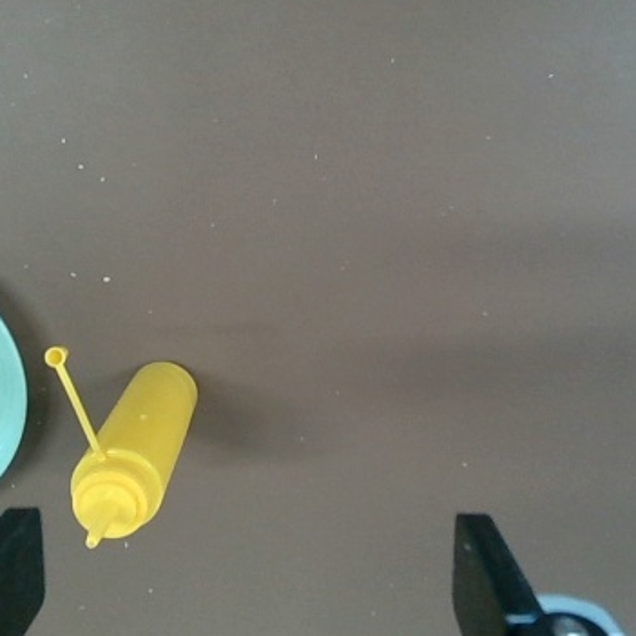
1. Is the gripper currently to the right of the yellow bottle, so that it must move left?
yes
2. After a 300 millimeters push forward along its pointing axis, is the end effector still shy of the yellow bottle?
no
